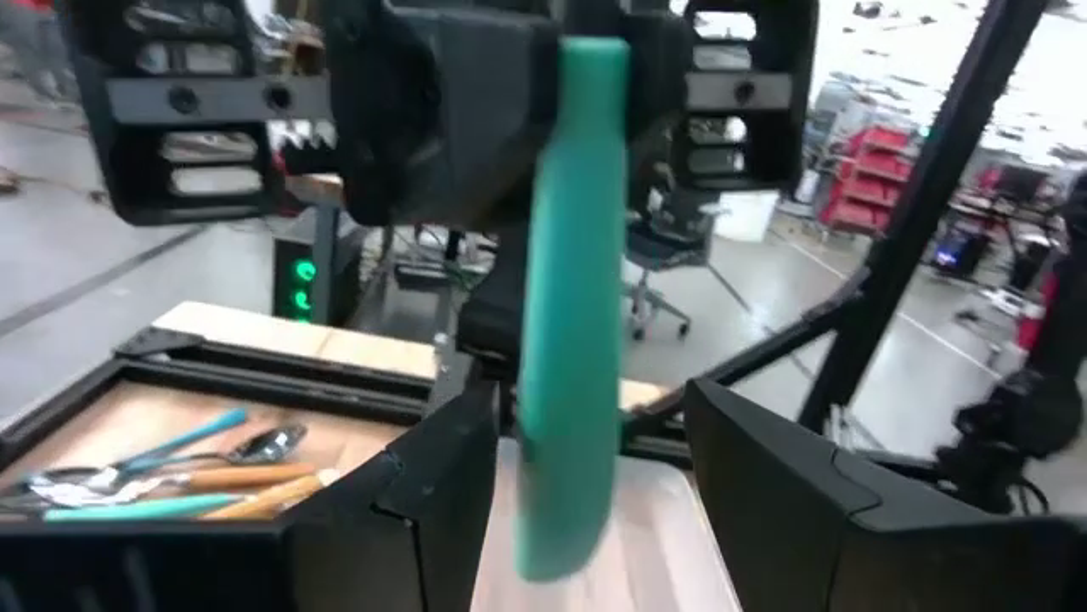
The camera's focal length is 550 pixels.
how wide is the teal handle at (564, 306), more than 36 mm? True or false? False.
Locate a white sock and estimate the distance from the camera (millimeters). No white sock in view, so I can't say.
